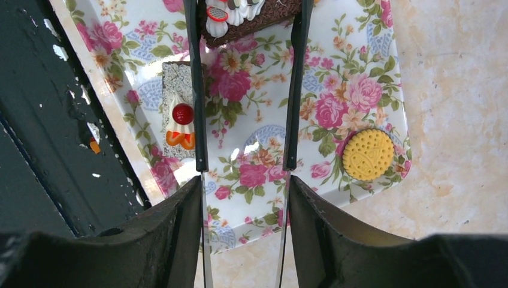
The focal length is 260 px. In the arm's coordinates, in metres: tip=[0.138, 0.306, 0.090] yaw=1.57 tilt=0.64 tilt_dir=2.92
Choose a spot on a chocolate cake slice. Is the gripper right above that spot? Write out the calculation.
Chocolate cake slice: pixel (253, 12)
Where the gripper would land: (234, 148)
Offset right in the picture ≈ 0.008 m
Offset up in the picture ≈ 0.097 m
Picture right, in the arm's axes = (cos(yaw), sin(yaw)) = (cos(1.57), sin(1.57)) = (0.001, 1.000)
Picture up, in the arm's axes = (-sin(yaw), cos(yaw)) = (-1.000, 0.001)
Move = offset right · picture right + offset up · picture up = 0.008 · (0.001, 1.000) + 0.097 · (-1.000, 0.001) = (-0.097, 0.008) m
Target = tip + move = (0.138, 0.306) + (-0.097, 0.008) = (0.041, 0.314) m
Length of the move = √((-0.097)² + 0.008²) = 0.097 m
Lined up (within 0.02 m)? 0.097 ≥ 0.02, so no
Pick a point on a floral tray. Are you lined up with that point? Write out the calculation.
Floral tray: pixel (133, 32)
Where the gripper would land: (234, 148)
Offset right in the picture ≈ -0.072 m
Offset up in the picture ≈ 0.089 m
Picture right, in the arm's axes = (cos(yaw), sin(yaw)) = (cos(1.57), sin(1.57)) = (0.001, 1.000)
Picture up, in the arm's axes = (-sin(yaw), cos(yaw)) = (-1.000, 0.001)
Move = offset right · picture right + offset up · picture up = -0.072 · (0.001, 1.000) + 0.089 · (-1.000, 0.001) = (-0.089, -0.072) m
Target = tip + move = (0.138, 0.306) + (-0.089, -0.072) = (0.049, 0.234) m
Length of the move = √((-0.089)² + (-0.072)²) = 0.114 m
Lined up (within 0.02 m)? 0.114 ≥ 0.02, so no
